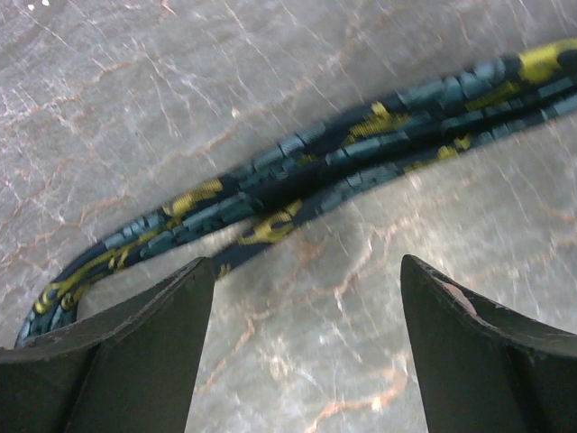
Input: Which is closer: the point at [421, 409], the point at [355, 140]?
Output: the point at [355, 140]
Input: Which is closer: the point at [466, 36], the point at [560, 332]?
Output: the point at [560, 332]
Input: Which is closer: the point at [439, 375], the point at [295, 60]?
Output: the point at [439, 375]
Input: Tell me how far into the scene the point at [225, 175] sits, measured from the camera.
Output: 7.5 in
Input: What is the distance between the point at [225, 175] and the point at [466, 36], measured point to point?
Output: 5.3 in
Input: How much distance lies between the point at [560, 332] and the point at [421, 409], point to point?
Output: 6.0 in
